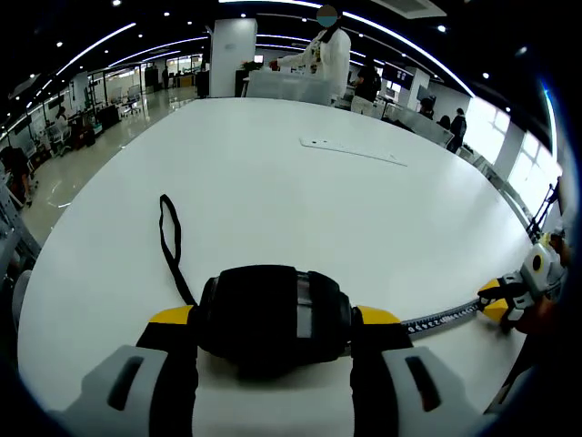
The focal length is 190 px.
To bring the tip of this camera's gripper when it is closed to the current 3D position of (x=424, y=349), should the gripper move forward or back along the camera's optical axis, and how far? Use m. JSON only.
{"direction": "back", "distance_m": 0.065}

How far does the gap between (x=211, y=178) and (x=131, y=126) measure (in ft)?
12.755

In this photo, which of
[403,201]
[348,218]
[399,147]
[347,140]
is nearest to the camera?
[348,218]

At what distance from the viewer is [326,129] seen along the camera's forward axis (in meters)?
0.504

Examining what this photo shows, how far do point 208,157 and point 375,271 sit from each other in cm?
30.7

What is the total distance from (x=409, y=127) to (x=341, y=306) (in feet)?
6.695

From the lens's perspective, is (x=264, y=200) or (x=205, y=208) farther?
(x=264, y=200)

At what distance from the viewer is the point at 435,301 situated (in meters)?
0.155

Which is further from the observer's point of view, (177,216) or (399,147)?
(399,147)

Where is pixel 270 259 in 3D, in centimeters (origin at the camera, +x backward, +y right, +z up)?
(-17.9, -1.2, -3.6)

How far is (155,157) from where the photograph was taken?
0.299 meters

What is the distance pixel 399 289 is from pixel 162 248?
0.251 metres

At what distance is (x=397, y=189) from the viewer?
31.4 centimetres

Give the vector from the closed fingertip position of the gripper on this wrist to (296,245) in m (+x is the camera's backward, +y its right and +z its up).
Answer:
(-0.079, 0.009, 0.035)

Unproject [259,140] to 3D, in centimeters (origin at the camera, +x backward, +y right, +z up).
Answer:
(-37.9, -5.1, 17.3)

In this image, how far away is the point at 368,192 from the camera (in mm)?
288

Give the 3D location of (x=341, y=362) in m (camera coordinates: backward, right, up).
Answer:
(-0.115, 0.045, -0.110)

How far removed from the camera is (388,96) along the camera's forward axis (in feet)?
9.088

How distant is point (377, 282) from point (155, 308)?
211mm

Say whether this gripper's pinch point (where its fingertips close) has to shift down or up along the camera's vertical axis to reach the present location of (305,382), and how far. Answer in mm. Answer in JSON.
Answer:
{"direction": "down", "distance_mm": 59}

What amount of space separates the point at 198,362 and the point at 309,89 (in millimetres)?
1106

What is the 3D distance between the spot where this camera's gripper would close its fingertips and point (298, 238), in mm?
96

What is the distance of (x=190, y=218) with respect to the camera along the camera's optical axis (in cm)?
20.3

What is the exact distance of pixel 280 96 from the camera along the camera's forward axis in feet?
2.779

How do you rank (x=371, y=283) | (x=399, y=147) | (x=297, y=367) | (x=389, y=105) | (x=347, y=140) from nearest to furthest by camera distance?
1. (x=297, y=367)
2. (x=371, y=283)
3. (x=347, y=140)
4. (x=399, y=147)
5. (x=389, y=105)

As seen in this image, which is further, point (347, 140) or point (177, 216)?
point (347, 140)

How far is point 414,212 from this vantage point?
27.1 centimetres
